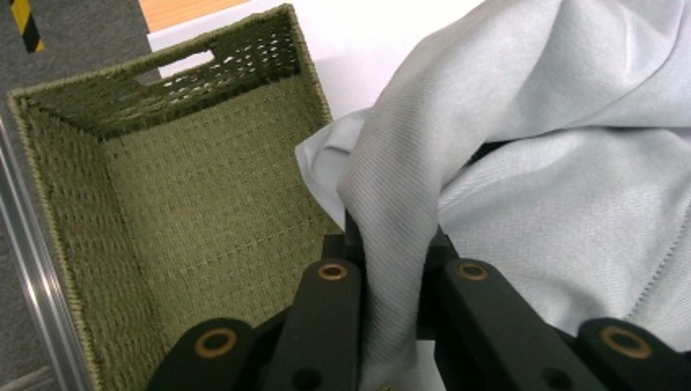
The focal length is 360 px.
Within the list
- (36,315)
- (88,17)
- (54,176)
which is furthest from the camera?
(88,17)

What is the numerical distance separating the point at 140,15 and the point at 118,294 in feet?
3.657

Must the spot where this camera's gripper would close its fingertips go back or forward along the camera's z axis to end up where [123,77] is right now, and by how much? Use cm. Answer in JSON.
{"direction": "forward", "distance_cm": 21.7}

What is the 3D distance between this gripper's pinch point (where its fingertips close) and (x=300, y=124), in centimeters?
33.2

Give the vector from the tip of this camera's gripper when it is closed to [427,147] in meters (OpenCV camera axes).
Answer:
(0.010, -0.019, -0.027)

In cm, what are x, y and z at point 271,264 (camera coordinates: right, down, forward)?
(-8.6, 8.0, 41.0)

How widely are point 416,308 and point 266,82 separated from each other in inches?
15.84

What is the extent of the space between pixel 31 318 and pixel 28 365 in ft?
0.452

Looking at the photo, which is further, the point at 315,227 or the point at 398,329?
the point at 315,227

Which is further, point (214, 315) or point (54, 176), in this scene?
point (214, 315)

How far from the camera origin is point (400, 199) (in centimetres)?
8.2

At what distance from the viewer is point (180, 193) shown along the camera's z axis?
411mm

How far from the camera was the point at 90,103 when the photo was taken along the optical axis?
1.147 ft

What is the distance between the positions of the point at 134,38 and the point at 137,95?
95.8 cm

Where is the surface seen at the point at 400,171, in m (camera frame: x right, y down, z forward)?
(0.013, -0.006, 0.085)

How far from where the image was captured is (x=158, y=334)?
39.2cm

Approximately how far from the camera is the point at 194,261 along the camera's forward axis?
0.405 m

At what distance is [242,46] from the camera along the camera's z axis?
35.3cm

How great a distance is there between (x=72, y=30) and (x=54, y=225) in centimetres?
116.0

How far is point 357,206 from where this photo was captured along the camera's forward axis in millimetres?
87

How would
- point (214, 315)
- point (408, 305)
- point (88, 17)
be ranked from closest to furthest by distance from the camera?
1. point (408, 305)
2. point (214, 315)
3. point (88, 17)

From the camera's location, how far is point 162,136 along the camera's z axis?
0.417 meters

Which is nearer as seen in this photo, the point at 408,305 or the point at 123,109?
the point at 408,305

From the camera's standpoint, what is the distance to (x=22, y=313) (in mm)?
1051

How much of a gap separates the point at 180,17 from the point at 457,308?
0.501 metres

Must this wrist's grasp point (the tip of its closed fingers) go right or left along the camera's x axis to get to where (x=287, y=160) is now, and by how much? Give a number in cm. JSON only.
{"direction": "left", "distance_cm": 7.9}

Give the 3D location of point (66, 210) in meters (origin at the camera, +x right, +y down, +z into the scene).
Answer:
(-0.249, 0.014, 0.312)
